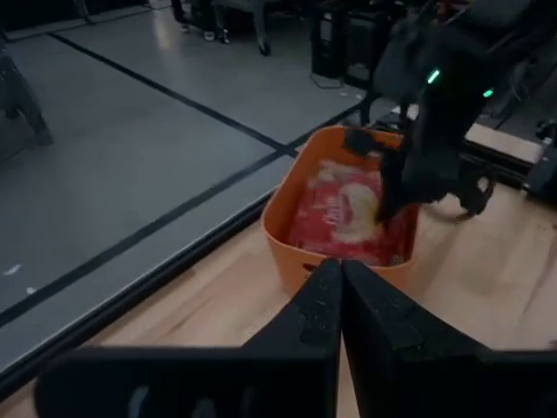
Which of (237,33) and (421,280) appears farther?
(237,33)

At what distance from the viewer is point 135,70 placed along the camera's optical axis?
368.9cm

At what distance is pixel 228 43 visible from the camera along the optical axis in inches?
167.87

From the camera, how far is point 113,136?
8.994 ft

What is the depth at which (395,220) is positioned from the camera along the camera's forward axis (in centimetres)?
50.8

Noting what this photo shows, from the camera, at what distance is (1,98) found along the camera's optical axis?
8.807 feet

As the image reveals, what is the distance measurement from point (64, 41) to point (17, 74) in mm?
2210

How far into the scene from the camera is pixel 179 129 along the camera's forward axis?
282.2 cm

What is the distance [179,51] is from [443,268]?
4.136m

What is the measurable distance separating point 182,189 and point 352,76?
1994 millimetres

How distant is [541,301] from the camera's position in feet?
1.581

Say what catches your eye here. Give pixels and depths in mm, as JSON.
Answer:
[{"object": "basket", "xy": [298, 269], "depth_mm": 441}]

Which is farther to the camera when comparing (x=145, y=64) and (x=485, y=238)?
(x=145, y=64)

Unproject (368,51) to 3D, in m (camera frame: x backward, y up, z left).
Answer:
(-3.125, 1.328, -0.763)

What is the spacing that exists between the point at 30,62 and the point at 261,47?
2.230 meters

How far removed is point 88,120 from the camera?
2.920m

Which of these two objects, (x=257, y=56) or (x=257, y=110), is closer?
(x=257, y=110)

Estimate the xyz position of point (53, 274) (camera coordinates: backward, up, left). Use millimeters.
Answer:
(-1786, -299, 1017)
